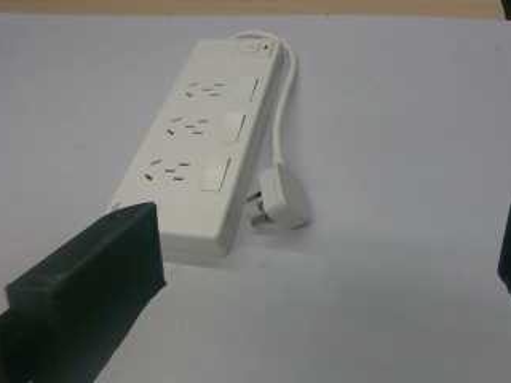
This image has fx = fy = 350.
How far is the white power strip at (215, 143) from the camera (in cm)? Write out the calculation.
Real size ≈ 8.9 cm
Opposite edges: (153, 125), (257, 156)
Apparent size = √((257 - 153)² + (156 - 125)²) = 109 px
Depth = focal length × real size / apparent size = 350 × 8.9 / 109 = 28.6 cm
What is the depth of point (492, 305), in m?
0.20
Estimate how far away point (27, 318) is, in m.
0.06
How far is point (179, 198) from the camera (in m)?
0.23
